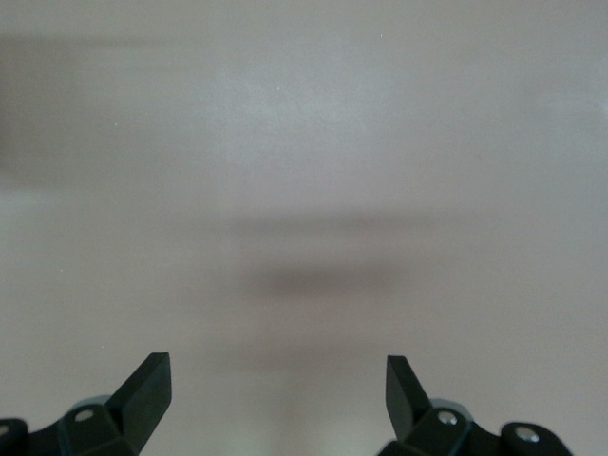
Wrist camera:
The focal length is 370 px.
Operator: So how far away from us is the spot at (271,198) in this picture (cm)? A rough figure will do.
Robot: 55
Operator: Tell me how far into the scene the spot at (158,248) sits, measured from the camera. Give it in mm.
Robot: 563
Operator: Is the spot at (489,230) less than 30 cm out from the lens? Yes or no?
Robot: no
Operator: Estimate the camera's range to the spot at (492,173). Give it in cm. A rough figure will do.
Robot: 54
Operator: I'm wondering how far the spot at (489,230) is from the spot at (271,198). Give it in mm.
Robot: 335
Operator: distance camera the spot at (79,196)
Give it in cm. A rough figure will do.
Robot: 55
